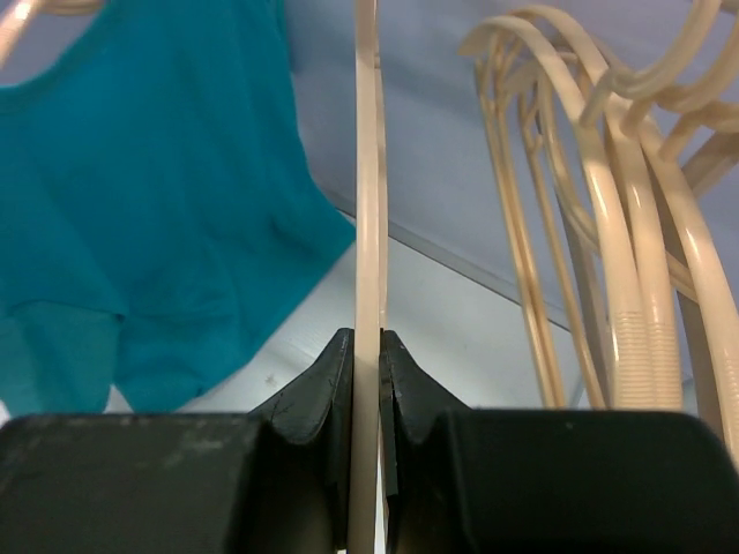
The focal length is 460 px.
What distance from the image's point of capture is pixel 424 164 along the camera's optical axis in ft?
1.82

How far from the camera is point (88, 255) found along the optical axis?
32.2 cm

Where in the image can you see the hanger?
(367,173)

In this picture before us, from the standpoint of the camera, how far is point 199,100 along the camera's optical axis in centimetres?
40.7

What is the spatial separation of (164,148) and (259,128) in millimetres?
136

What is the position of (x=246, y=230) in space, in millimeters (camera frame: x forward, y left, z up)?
(577, 151, 57)

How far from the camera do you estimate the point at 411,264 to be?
0.64 metres

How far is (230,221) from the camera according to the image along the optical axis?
21.60 inches

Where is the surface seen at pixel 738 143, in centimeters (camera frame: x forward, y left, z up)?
(17.2, -14.3, 5.0)

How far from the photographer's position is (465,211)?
22.81 inches

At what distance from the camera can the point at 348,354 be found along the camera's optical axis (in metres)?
0.12

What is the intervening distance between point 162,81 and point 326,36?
0.20 m

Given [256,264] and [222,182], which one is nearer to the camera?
[222,182]

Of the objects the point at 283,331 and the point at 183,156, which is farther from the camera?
the point at 283,331

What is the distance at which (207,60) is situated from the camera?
39.2cm

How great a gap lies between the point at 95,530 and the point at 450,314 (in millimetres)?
591

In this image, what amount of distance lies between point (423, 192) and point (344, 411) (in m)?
0.52

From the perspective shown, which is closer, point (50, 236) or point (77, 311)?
point (50, 236)
